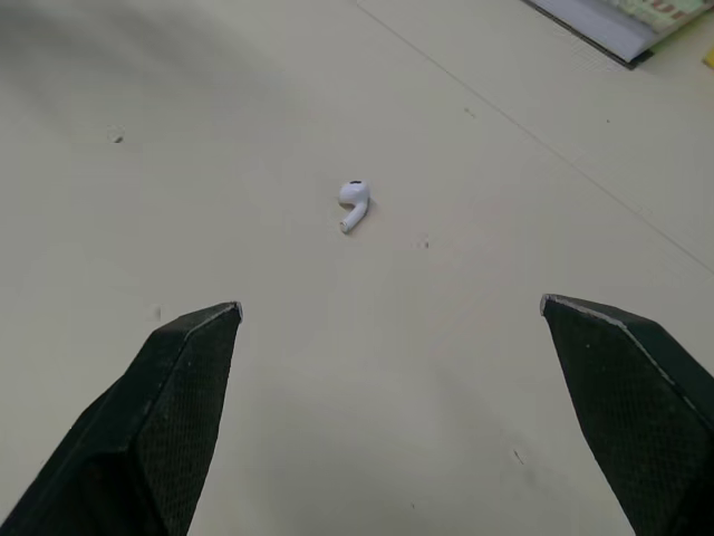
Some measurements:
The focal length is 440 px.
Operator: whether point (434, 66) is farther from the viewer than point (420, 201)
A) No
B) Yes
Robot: B) Yes
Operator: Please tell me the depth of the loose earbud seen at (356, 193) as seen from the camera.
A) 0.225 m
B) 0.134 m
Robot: A) 0.225 m
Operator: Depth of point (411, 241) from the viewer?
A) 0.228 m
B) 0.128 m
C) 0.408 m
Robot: A) 0.228 m
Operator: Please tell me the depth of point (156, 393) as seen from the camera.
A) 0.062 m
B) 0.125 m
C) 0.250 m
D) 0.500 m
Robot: A) 0.062 m
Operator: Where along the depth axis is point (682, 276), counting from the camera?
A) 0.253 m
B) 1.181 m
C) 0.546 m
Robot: A) 0.253 m
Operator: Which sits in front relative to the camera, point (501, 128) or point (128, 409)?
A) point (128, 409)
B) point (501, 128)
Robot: A) point (128, 409)
